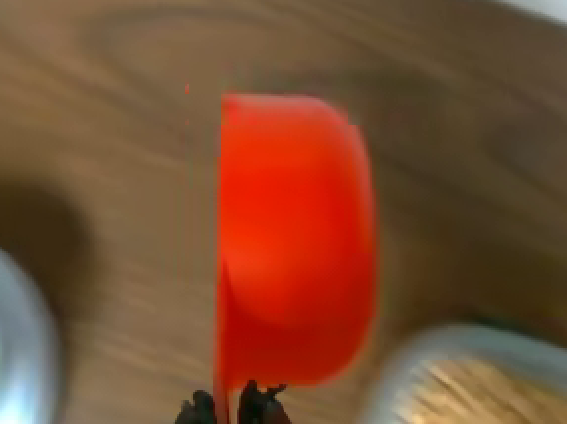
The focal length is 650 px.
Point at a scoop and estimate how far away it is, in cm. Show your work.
Position in the image: (293, 172)
Edges: (217, 265), (374, 267)
Size in the image = √((374 − 217)² + (267 − 265)²) = 157 px
Physical size ≈ 3.0 cm
Depth = focal length × physical size / size in the image = 650 × 3.0 / 157 = 12.4 cm
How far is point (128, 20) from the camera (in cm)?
37.3
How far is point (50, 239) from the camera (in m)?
0.340
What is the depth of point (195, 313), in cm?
33.6
